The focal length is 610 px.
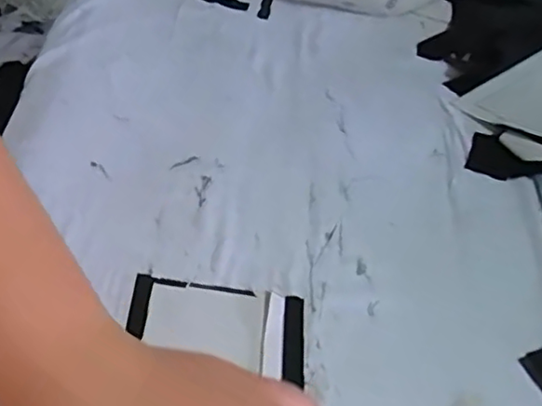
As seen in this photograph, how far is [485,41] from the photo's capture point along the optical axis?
0.448 m

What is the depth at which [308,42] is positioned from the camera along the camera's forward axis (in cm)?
47.7

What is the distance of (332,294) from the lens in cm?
32.8

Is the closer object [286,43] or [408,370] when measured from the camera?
[408,370]

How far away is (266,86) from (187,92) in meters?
0.056

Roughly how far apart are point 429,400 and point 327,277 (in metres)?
0.079

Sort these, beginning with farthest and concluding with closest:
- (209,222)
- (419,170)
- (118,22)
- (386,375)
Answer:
1. (118,22)
2. (419,170)
3. (209,222)
4. (386,375)

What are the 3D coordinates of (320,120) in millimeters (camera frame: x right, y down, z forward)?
(32, -55, 418)

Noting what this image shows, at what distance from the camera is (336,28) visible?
489 millimetres

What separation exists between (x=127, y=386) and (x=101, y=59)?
292mm

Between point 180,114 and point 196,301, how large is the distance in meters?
0.141

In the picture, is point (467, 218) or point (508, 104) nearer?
point (467, 218)

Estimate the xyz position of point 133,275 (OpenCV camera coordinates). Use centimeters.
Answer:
(-7.5, 3.9, 32.4)

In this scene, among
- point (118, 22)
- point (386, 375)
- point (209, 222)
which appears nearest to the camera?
point (386, 375)

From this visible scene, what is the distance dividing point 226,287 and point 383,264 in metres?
0.089

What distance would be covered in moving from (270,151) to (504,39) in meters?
0.178

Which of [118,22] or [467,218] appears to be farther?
[118,22]

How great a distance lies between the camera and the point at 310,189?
37.7 centimetres

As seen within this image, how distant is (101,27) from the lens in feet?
1.476

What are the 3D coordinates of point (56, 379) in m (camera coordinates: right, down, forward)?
(-0.070, 0.058, 0.193)

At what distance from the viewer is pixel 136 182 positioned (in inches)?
14.08

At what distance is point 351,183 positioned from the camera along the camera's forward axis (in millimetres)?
385

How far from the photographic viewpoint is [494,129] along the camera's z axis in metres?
0.428
